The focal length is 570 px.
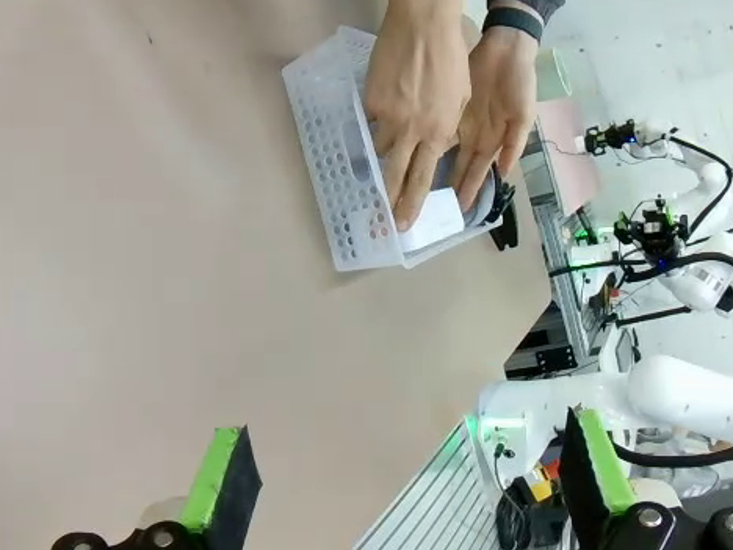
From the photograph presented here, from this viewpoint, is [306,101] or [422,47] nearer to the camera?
[422,47]

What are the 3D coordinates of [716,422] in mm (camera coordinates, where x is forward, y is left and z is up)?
(762, -554, -237)

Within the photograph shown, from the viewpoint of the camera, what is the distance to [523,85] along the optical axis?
0.481 m

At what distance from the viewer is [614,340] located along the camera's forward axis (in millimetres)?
2127

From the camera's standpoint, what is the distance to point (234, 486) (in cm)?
11.7

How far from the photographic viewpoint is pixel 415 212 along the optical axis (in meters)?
0.462

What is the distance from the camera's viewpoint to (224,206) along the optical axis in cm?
40.3

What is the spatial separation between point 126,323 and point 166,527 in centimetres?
24.5

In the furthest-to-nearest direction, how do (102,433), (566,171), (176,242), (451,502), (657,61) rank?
(657,61) > (566,171) > (451,502) > (176,242) > (102,433)

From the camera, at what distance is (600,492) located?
3.97 inches

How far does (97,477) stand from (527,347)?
2.096m

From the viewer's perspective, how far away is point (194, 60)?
398mm

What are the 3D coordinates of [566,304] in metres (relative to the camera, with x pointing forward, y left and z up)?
(1.954, -0.716, -0.109)

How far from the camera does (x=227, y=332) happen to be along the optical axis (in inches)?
15.21

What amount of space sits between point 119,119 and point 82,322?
0.133 m

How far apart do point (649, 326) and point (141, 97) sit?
9.714 ft

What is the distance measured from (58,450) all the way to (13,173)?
0.499ft

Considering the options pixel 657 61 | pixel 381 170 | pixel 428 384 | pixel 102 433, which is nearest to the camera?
pixel 102 433

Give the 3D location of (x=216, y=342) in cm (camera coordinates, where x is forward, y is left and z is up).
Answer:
(37.6, 10.2, -4.6)

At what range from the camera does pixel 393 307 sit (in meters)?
0.578

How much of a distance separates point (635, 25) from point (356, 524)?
2.862 metres

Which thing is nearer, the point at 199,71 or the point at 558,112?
the point at 199,71

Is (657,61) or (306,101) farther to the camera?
(657,61)
